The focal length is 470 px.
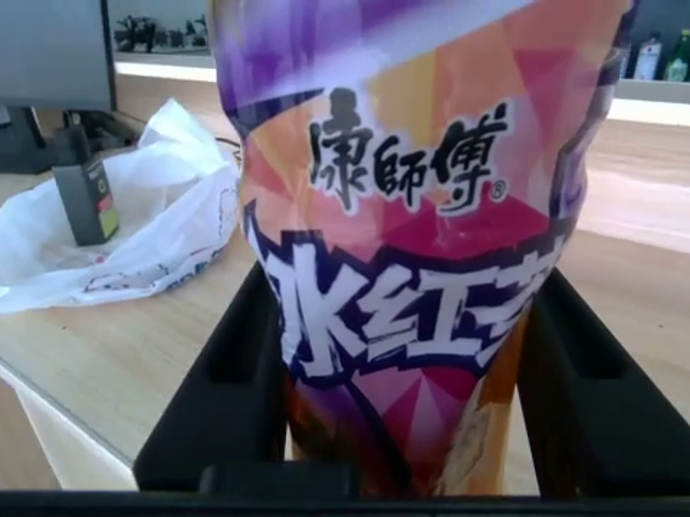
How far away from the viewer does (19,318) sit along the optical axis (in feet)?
1.487

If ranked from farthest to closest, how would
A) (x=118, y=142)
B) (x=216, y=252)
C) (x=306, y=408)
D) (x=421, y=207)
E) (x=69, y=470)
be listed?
(x=118, y=142) → (x=216, y=252) → (x=69, y=470) → (x=306, y=408) → (x=421, y=207)

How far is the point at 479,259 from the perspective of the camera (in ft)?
0.226

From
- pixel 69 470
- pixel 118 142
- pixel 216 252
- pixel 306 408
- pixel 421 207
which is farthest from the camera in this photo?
pixel 118 142

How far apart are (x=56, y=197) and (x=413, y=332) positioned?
63.2 centimetres

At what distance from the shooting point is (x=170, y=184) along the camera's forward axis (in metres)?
0.677

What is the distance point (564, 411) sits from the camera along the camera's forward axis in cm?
7.7

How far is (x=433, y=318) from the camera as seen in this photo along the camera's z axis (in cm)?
7.3

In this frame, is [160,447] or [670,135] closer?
[160,447]

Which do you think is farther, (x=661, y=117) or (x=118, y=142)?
(x=118, y=142)

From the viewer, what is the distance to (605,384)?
0.077 metres

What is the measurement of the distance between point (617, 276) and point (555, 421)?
435 mm

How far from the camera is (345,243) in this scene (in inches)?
2.66

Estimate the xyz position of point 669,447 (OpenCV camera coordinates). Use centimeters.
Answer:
(4.8, 2.8, 6.7)

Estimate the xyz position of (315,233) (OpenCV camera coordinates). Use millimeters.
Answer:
(-4, -4, 68)

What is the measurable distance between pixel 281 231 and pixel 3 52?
110.6cm

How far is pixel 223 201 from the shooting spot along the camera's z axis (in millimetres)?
538

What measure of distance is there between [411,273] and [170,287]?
459mm

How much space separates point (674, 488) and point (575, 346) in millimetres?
29

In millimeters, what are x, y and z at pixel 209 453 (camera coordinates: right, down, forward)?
(-20, 29, 70)

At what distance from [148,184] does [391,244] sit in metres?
0.661

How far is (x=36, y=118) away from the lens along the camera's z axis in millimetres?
993

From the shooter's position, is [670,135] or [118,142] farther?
[118,142]
